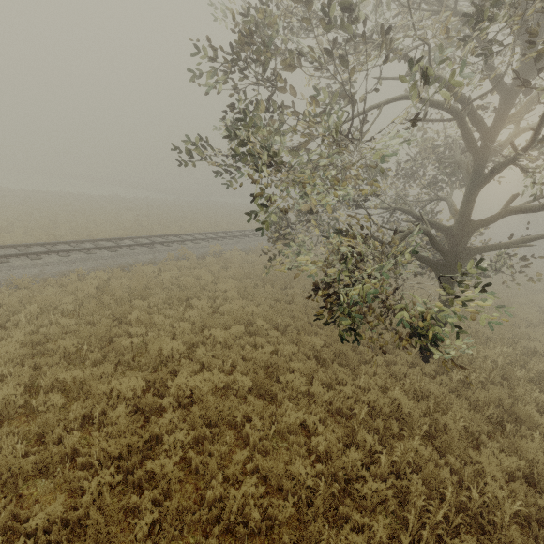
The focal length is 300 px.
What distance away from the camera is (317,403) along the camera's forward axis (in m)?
7.28

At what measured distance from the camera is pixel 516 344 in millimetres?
11190

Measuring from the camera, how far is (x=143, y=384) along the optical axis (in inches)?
255

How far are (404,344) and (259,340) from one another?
488 centimetres

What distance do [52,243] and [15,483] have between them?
12877 millimetres

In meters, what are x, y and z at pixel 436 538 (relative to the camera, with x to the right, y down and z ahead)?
(2.40, 3.90, 4.40)

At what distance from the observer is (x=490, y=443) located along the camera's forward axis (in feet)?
21.5

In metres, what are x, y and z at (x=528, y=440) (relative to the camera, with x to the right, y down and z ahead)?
(5.35, 3.52, 6.32)

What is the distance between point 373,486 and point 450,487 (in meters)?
1.34

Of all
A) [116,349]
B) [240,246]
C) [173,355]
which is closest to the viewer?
[116,349]

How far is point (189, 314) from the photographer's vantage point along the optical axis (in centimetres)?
1029

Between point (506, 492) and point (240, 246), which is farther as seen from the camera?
point (240, 246)

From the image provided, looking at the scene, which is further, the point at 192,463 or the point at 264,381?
the point at 264,381

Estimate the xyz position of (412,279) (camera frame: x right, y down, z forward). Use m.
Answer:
(8.56, 0.49, 18.47)

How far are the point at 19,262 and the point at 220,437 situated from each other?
11449 millimetres

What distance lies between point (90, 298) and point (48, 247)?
6039 mm

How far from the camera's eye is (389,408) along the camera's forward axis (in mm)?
7149

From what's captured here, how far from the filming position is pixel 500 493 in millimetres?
5064

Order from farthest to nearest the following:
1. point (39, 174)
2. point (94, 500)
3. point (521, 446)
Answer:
point (39, 174)
point (521, 446)
point (94, 500)

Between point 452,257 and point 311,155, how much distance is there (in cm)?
565

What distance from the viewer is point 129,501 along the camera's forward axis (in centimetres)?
457

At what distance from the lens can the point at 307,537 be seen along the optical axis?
14.5ft

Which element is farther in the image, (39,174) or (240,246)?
(39,174)
